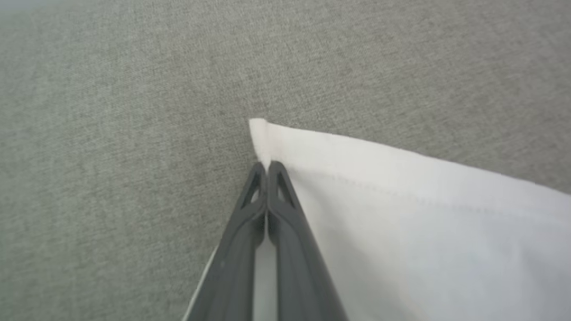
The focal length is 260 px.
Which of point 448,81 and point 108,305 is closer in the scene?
point 108,305

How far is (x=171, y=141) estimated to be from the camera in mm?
95

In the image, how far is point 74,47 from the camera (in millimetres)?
111

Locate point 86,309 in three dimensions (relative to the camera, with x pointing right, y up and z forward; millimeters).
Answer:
(-67, -50, 82)

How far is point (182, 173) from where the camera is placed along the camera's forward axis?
92 millimetres

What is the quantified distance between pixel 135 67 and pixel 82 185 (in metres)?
0.053

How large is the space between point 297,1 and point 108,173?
0.358 feet

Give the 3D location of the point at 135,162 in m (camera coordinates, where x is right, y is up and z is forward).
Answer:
(-0.057, -0.001, 0.093)

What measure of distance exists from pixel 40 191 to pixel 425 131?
150 millimetres

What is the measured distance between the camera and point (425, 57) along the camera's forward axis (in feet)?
0.356

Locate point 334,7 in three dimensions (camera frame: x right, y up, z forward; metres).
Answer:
(0.022, 0.069, 0.113)

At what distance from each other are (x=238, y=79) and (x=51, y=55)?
9.6cm

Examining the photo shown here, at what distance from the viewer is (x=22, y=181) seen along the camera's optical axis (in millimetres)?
92

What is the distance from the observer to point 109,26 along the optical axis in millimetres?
115

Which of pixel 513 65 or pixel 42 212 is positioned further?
pixel 513 65

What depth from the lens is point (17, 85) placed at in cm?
10.5

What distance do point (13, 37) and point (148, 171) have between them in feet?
0.396

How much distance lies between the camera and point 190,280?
0.276ft

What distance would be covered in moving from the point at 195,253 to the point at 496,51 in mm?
145

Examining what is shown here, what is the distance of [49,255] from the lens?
0.086 m
